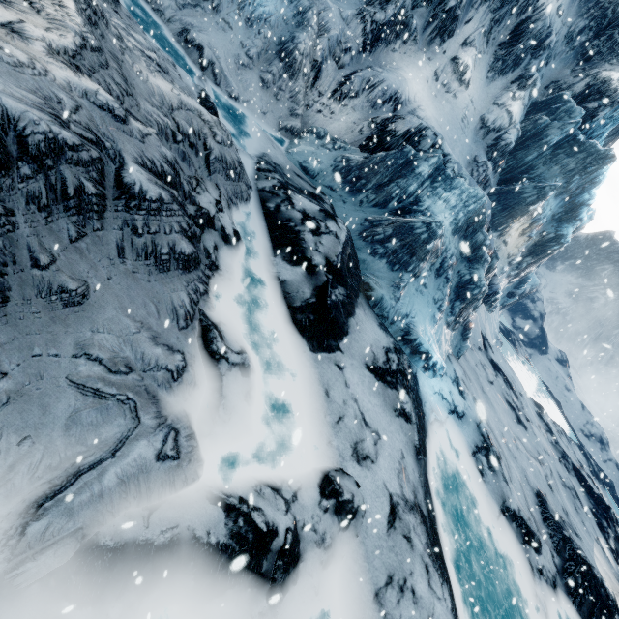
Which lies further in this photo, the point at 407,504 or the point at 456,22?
the point at 456,22

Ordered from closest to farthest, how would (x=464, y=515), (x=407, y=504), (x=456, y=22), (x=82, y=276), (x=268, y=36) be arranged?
(x=82, y=276) → (x=407, y=504) → (x=464, y=515) → (x=268, y=36) → (x=456, y=22)

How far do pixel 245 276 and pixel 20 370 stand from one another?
4.75m

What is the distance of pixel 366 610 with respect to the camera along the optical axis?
16.9ft

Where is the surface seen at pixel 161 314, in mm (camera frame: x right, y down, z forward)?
(-2320, 83, 4836)

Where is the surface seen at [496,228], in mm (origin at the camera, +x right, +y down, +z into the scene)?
(15070, -6503, 24922)

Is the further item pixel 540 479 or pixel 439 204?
pixel 540 479

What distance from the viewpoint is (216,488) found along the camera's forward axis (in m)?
4.41

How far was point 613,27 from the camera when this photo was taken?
2650cm

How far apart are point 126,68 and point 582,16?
1543 inches

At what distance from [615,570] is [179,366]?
2666 centimetres

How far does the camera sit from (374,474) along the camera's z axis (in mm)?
6625

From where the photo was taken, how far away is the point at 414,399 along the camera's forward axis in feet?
30.9

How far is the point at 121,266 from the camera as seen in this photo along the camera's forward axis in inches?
174

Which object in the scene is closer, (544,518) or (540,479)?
(544,518)

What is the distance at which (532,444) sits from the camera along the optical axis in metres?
19.1

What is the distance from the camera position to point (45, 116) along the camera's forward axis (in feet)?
12.1

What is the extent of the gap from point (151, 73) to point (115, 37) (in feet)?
2.79

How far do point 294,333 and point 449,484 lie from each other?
724cm

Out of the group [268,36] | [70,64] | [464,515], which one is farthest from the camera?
[268,36]

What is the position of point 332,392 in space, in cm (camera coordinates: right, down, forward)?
(53, 193, 721)

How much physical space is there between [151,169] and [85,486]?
457cm

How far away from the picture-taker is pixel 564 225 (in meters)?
27.2
